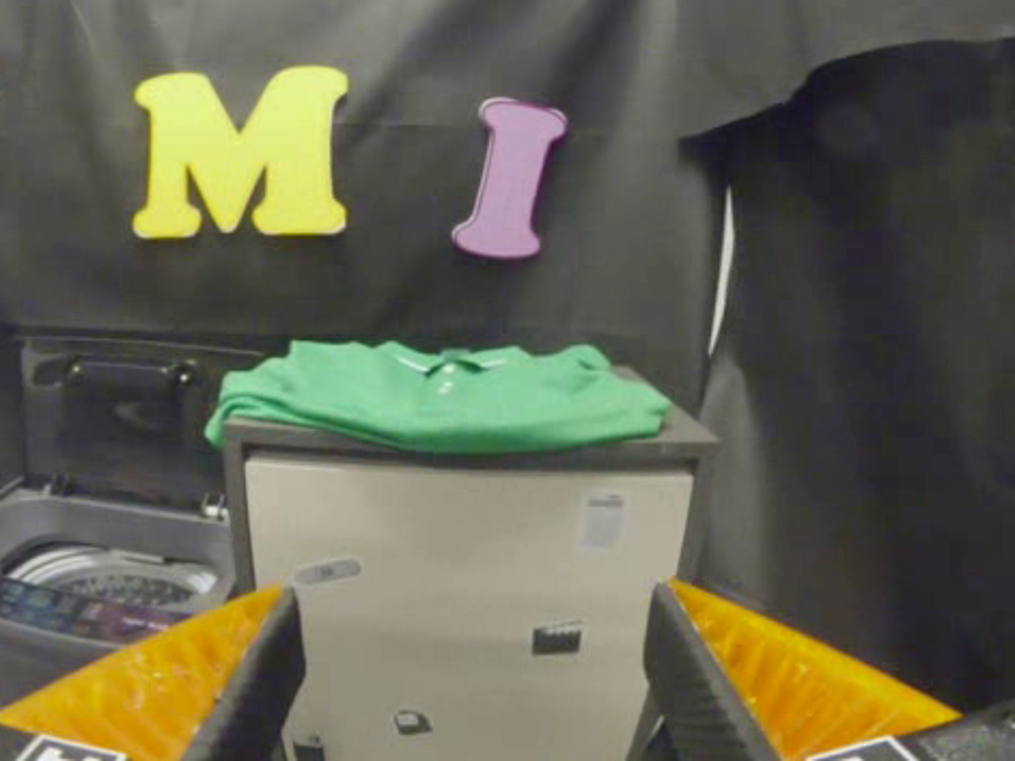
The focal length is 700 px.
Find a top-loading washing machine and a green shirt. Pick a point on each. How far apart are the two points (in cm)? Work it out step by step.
Top-loading washing machine: at (67, 598), depth ≈ 57.6 cm
Green shirt: at (442, 393), depth ≈ 57.8 cm
Gap in the image plane ≈ 48.3 cm
Depth gap = 57.8 - 57.6 = 0.2 cm
Total distance = sqrt(gap in the image plane^2 + depth gap^2) = sqrt(48.3^2 + 0.2^2) = 48.3 cm
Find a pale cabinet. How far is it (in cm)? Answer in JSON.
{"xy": [468, 665], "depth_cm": 54.2}
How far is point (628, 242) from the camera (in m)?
1.121
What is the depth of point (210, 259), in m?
1.083
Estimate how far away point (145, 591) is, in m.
0.735
